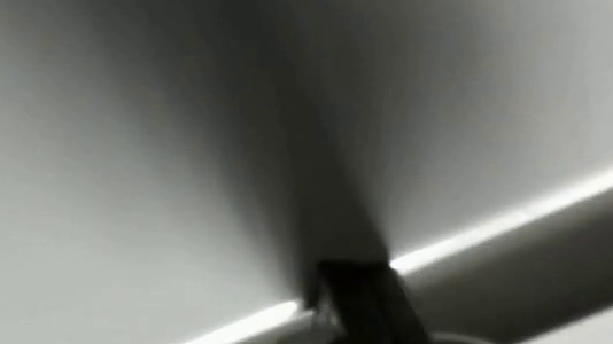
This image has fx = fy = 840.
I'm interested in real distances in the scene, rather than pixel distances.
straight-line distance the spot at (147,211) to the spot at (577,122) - 0.09m.
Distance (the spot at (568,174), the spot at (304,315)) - 0.06m.
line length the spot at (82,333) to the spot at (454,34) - 0.09m.
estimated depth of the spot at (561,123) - 0.17m.
